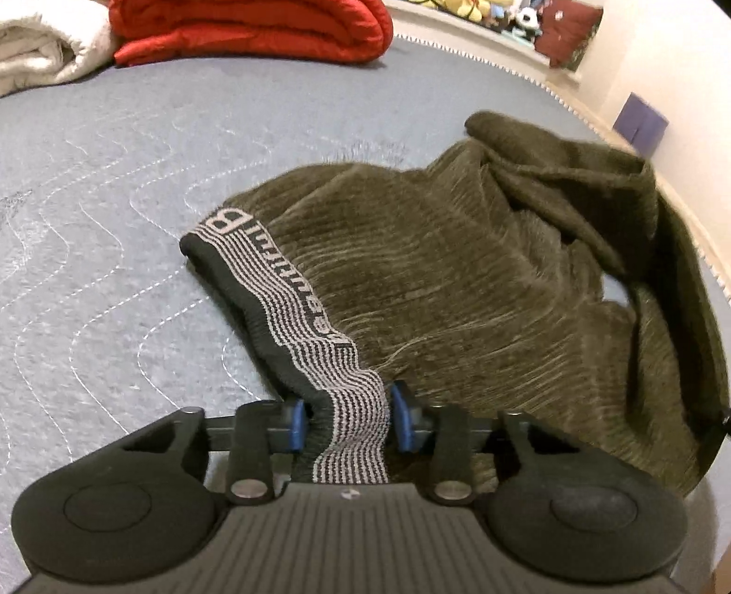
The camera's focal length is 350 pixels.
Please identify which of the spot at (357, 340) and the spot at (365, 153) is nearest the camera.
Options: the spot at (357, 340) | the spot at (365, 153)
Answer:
the spot at (357, 340)
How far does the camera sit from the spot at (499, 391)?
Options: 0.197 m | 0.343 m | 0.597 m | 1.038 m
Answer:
0.197 m
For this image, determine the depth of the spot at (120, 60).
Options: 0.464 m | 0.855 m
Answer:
0.464 m
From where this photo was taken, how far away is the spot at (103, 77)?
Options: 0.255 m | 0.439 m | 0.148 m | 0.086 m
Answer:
0.439 m
